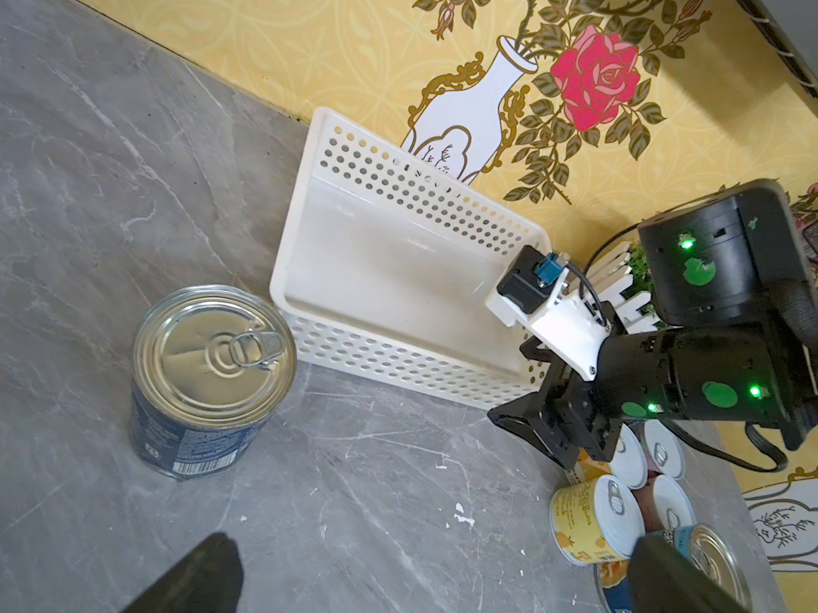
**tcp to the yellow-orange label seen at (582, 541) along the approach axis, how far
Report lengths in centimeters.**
22.1 centimeters

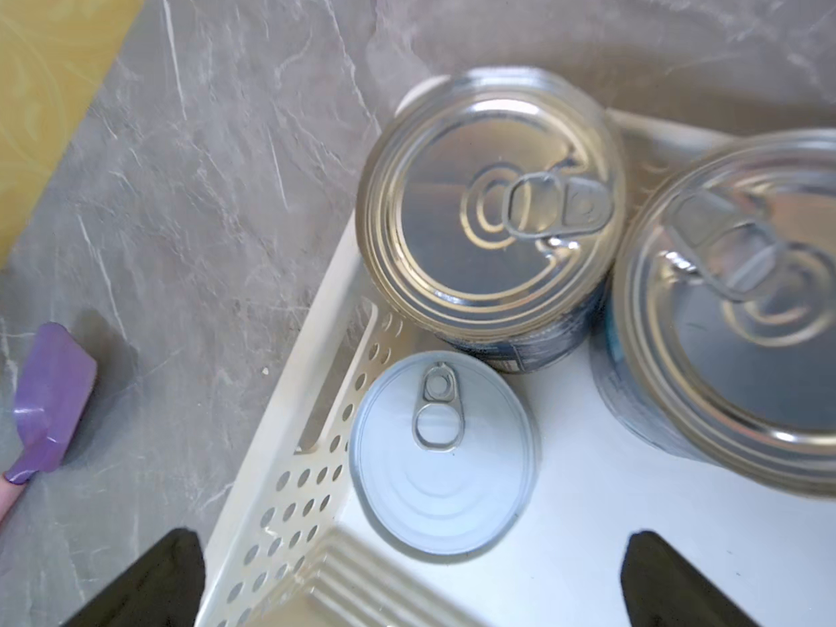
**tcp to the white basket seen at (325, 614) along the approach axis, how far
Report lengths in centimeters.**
8.1 centimeters

